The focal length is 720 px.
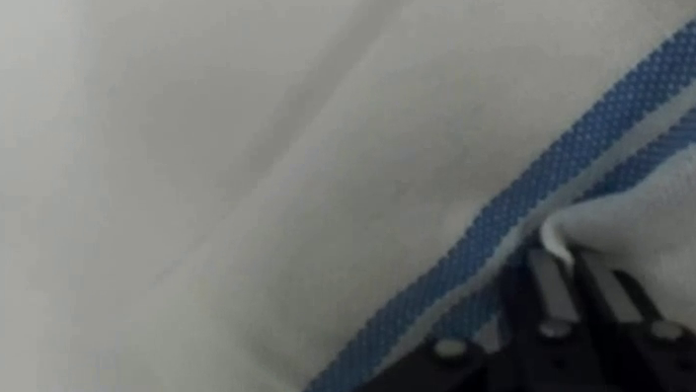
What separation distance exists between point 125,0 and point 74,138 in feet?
0.118

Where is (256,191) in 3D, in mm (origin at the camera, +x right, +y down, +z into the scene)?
(-22, -1, 178)

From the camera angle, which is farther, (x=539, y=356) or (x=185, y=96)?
(x=185, y=96)

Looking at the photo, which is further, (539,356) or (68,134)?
(68,134)

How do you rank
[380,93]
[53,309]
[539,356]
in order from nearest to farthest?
[539,356]
[380,93]
[53,309]

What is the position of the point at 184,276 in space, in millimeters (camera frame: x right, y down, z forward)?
(-40, 20, 186)

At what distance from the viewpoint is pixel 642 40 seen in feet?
0.504

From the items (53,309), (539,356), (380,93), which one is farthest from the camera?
(53,309)

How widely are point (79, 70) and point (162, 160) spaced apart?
0.092ft

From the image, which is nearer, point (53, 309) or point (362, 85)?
point (362, 85)

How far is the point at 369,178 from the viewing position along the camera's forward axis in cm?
17.0

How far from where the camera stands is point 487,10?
0.520ft

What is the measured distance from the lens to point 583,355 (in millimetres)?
118

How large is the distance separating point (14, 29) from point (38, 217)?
0.046m

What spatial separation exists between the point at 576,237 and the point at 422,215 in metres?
0.036

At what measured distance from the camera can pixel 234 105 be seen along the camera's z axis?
0.581 feet

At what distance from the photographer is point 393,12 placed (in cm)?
16.6

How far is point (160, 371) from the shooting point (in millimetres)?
193

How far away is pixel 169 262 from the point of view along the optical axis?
18.8cm

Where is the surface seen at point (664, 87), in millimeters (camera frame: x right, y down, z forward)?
(70, -24, 153)

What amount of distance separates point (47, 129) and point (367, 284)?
0.283ft

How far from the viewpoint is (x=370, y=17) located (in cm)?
16.7
